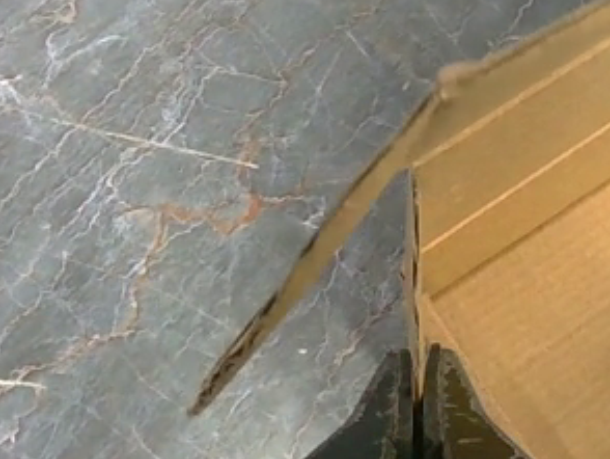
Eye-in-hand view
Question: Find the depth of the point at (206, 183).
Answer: ~25.3 cm

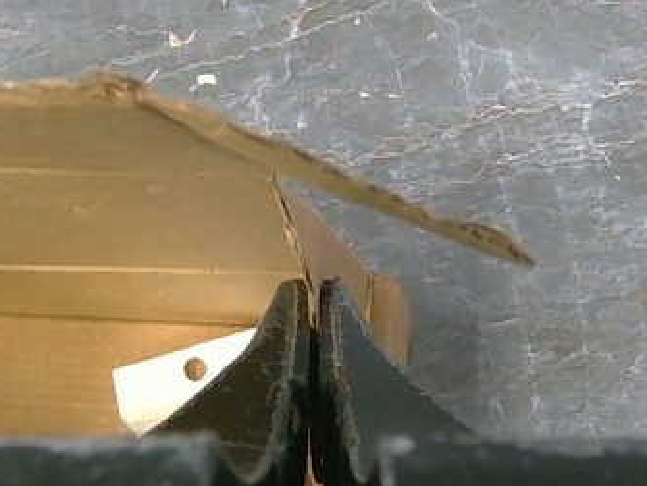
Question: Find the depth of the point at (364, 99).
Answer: ~27.6 cm

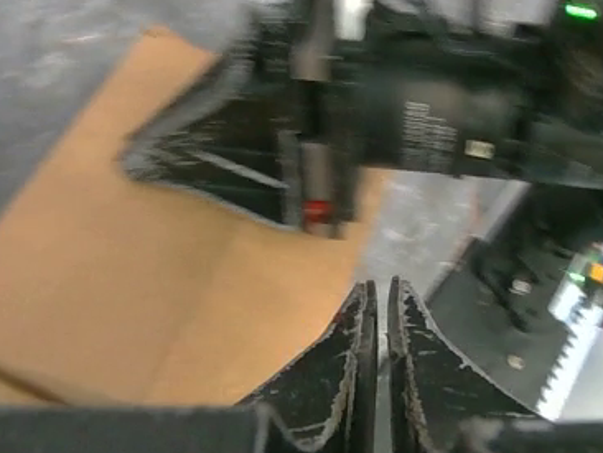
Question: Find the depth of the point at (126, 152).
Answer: ~27.5 cm

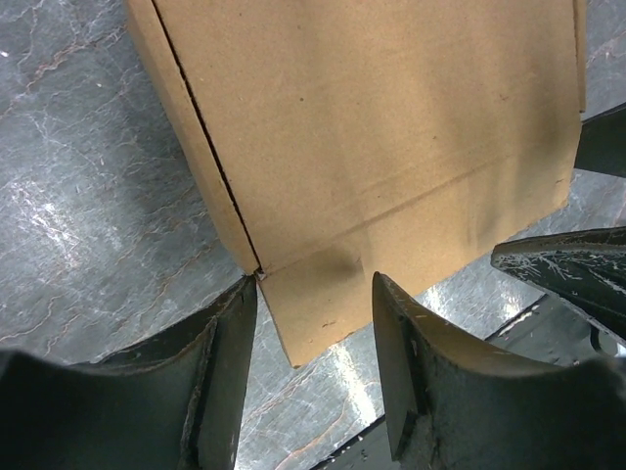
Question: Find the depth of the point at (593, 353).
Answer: ~33.6 cm

